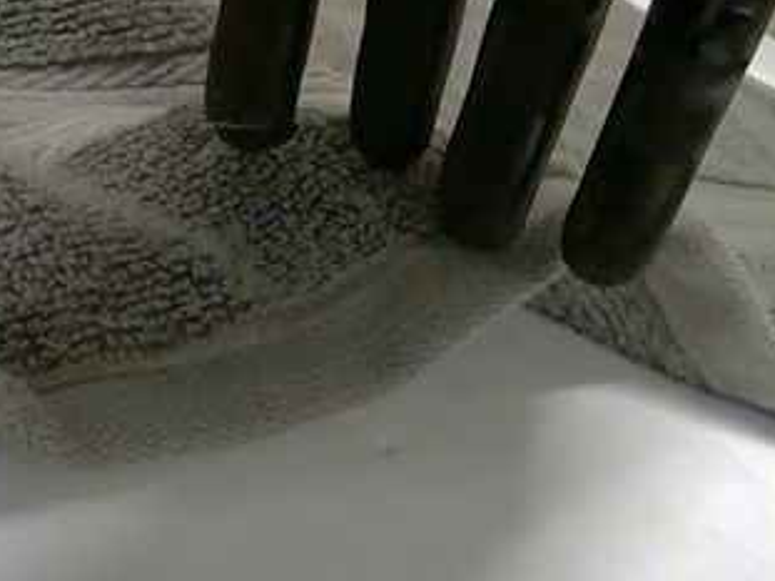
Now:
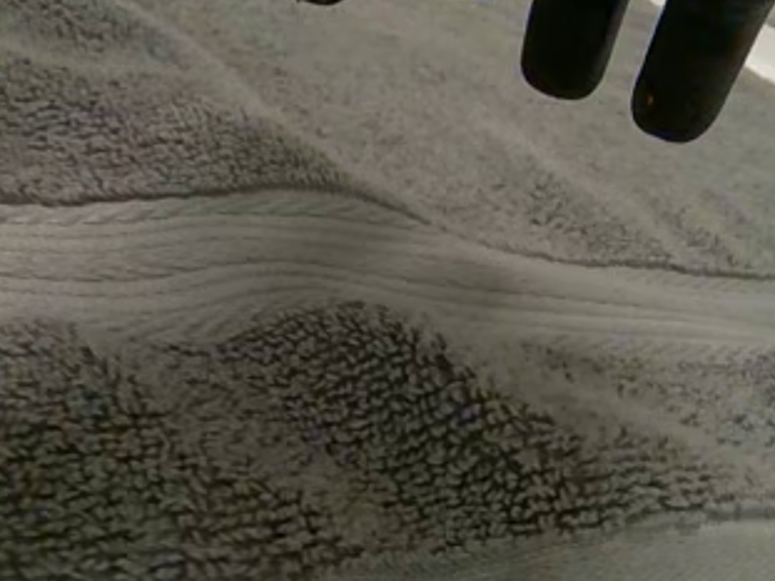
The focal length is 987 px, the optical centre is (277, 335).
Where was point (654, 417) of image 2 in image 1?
moved
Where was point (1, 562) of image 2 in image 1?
moved
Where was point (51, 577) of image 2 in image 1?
moved
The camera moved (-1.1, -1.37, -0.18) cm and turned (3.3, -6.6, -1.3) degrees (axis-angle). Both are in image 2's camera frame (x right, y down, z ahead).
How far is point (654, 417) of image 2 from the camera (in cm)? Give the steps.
Match in image 1: it moved, so can't triangulate
Depth by eye ≈ 18.9 cm
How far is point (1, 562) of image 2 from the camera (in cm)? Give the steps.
Match in image 1: it moved, so can't triangulate
Depth by eye ≈ 12.3 cm
